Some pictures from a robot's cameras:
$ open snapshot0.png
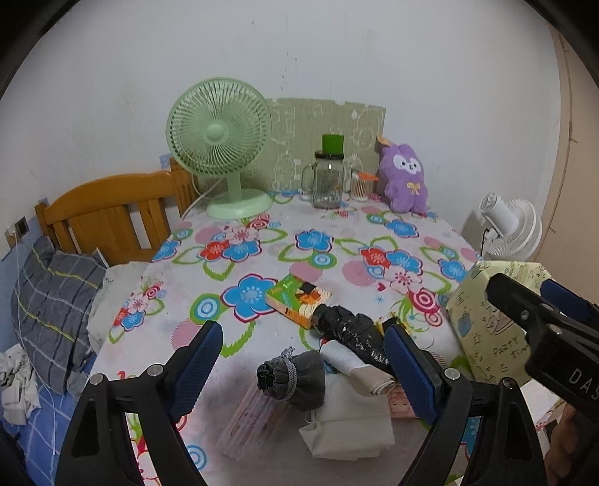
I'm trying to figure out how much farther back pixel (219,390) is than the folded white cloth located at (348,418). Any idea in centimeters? 4.2 centimetres
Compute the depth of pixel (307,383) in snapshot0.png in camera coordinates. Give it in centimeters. 17.8 centimetres
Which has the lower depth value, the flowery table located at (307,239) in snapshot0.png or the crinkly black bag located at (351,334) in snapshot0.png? The crinkly black bag
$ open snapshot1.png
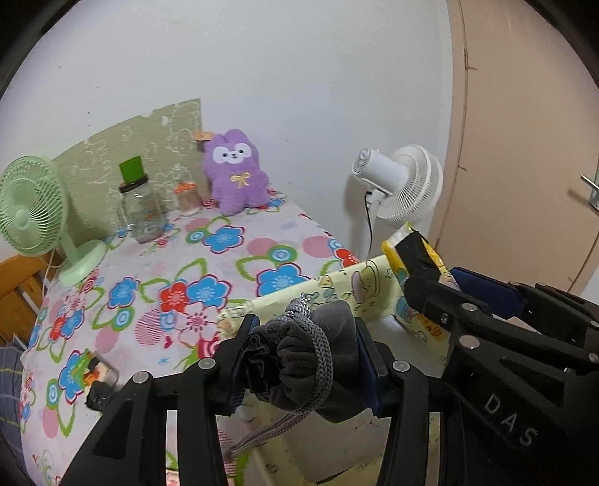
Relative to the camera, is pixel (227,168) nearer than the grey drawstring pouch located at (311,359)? No
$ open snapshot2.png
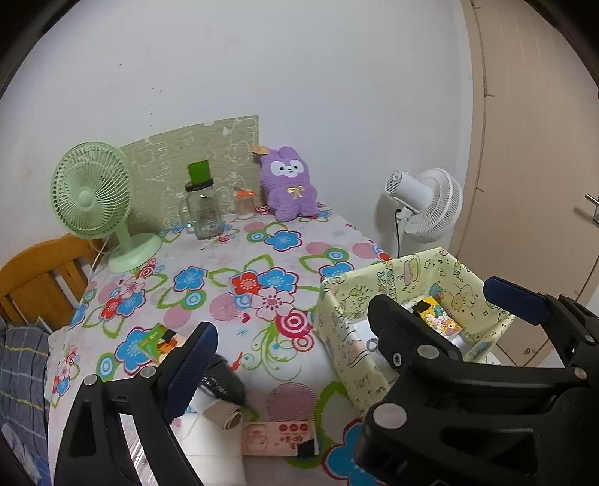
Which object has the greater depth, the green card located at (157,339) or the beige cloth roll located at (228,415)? The green card
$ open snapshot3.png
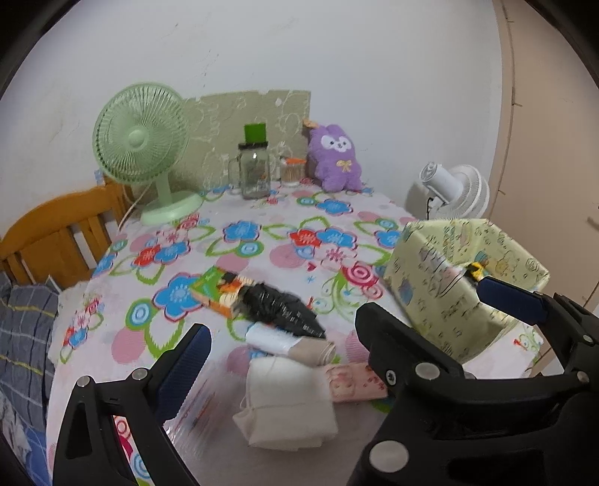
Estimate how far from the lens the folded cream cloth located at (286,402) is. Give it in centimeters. 16.1 centimetres
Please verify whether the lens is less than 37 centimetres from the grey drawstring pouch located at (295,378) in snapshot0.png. Yes
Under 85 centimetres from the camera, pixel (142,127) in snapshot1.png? Yes
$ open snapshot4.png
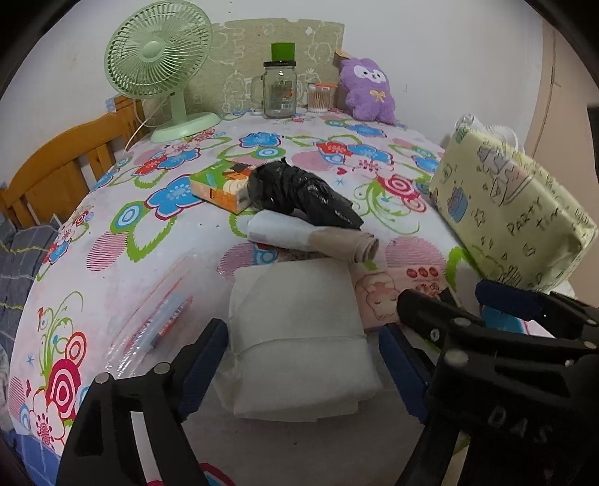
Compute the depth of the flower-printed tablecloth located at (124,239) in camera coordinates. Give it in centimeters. 18.1 centimetres
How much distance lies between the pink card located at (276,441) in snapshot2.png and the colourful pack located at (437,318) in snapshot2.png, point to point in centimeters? 25.1 centimetres
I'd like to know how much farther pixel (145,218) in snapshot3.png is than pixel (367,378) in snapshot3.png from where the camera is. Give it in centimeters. 27.2 centimetres
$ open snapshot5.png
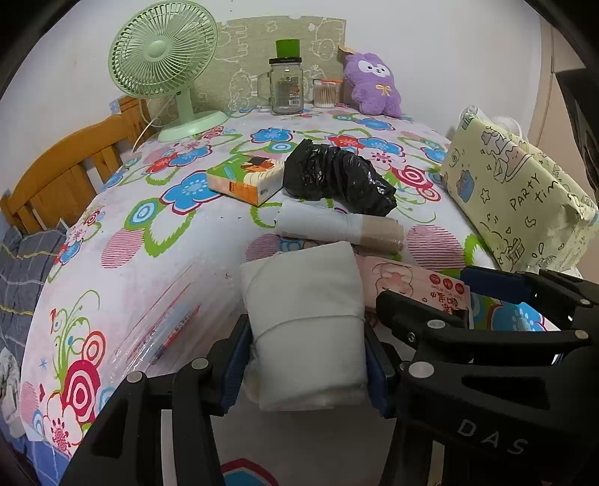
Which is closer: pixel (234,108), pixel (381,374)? Pixel (381,374)
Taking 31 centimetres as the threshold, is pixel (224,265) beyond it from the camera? No
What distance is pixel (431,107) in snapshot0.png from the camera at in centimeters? 52.5 centimetres
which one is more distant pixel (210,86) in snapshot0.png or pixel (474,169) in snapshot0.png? Pixel (474,169) in snapshot0.png
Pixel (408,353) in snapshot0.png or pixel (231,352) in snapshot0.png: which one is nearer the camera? Pixel (408,353) in snapshot0.png
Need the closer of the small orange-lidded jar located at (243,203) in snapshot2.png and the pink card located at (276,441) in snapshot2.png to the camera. The pink card
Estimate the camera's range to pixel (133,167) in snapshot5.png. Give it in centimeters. 31.6 centimetres
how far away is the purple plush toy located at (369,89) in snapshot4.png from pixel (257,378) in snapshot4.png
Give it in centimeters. 60.7 centimetres
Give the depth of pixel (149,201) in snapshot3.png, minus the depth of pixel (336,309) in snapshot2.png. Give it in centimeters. 36.2 centimetres
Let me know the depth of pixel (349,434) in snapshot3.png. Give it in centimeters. 15.6 centimetres
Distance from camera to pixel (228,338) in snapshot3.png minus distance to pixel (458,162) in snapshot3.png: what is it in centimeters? -60.2 centimetres
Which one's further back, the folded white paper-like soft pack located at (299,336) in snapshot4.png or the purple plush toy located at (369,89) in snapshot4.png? The purple plush toy
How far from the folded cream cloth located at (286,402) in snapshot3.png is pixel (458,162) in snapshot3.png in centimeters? 117.8 centimetres
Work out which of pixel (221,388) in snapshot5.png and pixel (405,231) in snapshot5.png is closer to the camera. Pixel (221,388) in snapshot5.png
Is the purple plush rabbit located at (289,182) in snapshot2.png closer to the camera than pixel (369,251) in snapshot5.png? No
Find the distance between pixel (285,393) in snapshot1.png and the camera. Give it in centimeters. 7.4 centimetres
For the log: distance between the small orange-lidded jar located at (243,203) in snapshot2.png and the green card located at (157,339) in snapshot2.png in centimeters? 42.8 centimetres
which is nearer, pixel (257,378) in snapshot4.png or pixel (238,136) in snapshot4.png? Pixel (257,378) in snapshot4.png
